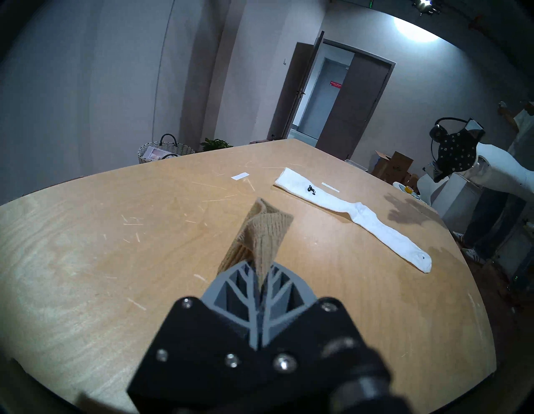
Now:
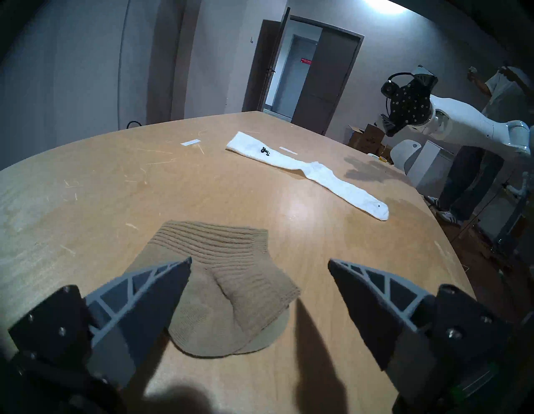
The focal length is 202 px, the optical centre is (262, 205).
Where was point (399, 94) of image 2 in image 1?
[448, 140]
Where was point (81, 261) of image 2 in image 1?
[153, 320]
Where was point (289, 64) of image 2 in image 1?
[318, 86]
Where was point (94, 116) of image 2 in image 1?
[130, 125]
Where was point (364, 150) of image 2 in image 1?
[390, 178]
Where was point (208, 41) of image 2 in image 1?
[244, 61]
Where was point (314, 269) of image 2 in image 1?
[372, 331]
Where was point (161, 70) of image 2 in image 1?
[197, 86]
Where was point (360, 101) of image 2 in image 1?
[388, 127]
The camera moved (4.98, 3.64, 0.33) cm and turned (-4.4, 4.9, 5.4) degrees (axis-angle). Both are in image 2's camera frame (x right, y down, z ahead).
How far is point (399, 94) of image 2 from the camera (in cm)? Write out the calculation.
Same point in image 1: (448, 140)
Lens distortion: too large to triangulate
Depth ~ 36.7 cm
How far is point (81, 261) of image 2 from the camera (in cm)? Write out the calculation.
Same point in image 1: (153, 320)
Lens distortion: too large to triangulate
Depth ~ 12.3 cm
